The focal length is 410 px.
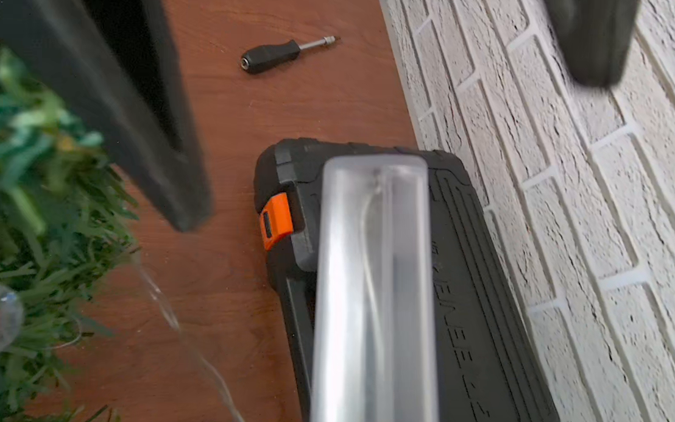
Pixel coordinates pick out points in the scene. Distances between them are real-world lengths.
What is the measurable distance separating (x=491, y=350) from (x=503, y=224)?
0.160 m

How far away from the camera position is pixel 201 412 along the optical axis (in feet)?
1.107

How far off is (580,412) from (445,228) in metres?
0.228

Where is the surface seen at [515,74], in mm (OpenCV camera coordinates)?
(234, -167, 514)

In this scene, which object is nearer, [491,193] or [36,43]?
[36,43]

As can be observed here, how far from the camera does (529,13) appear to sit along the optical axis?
505mm

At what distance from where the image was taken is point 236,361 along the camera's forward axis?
36.3cm

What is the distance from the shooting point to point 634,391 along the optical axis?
1.224ft

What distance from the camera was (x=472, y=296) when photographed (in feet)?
1.417

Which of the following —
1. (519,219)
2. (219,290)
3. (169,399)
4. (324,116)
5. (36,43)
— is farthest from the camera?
(324,116)

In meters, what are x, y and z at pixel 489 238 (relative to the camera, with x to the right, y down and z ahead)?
(0.186, 0.030, 0.484)

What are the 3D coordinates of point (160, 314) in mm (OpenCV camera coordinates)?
(-142, 79, 351)

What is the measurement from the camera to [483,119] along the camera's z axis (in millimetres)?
555

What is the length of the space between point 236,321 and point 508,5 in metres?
0.500

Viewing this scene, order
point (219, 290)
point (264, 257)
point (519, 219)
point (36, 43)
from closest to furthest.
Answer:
point (36, 43) → point (219, 290) → point (264, 257) → point (519, 219)

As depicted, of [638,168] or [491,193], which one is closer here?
[638,168]

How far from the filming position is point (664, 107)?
366 mm

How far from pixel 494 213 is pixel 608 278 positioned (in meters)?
0.155

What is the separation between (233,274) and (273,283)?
38 millimetres

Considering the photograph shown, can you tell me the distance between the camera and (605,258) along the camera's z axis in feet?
1.312

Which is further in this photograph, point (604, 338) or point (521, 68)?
point (521, 68)

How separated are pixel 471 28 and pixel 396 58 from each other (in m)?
0.142

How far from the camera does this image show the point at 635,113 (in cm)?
38.7
